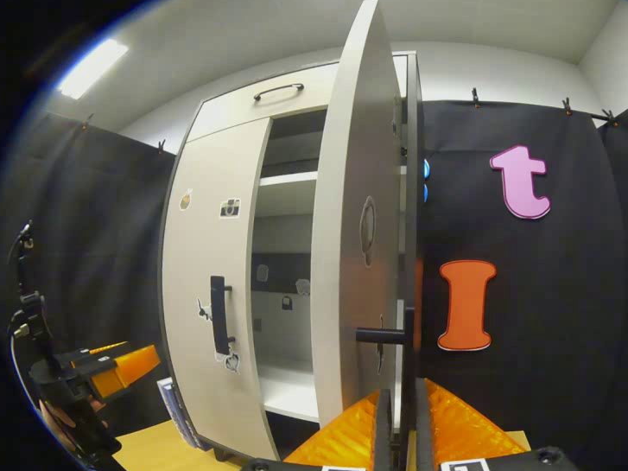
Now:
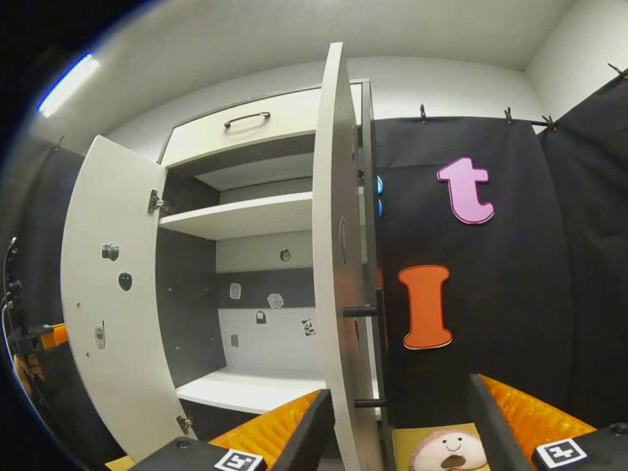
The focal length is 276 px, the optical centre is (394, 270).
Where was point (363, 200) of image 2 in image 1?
[405, 181]
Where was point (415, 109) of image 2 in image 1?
[467, 92]
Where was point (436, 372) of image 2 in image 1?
[470, 376]
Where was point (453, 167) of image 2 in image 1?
[507, 155]
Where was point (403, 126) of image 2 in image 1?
[454, 109]
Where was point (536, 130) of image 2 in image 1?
[597, 123]
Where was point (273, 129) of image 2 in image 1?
[305, 100]
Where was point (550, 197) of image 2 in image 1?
[609, 197]
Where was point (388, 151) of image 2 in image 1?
[437, 134]
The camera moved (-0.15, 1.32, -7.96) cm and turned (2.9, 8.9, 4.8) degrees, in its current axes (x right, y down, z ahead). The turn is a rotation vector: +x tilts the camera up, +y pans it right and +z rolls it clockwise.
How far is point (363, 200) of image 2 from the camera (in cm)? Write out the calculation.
Same point in image 1: (405, 181)
Lens distortion: too large to triangulate
Depth: about 46.3 cm
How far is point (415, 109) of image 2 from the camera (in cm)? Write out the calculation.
Same point in image 1: (467, 92)
Lens distortion: too large to triangulate
Depth: about 119.4 cm
